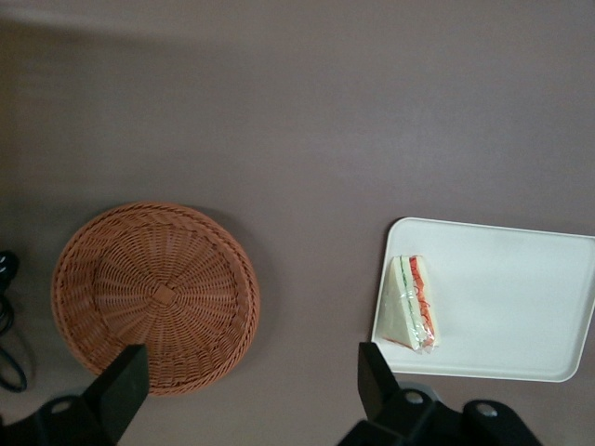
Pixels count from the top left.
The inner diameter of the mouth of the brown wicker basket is 10.6 inches.
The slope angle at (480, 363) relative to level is 0 degrees.
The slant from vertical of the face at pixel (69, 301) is 31 degrees.
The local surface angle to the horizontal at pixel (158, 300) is 3 degrees.
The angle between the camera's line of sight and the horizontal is 80 degrees.
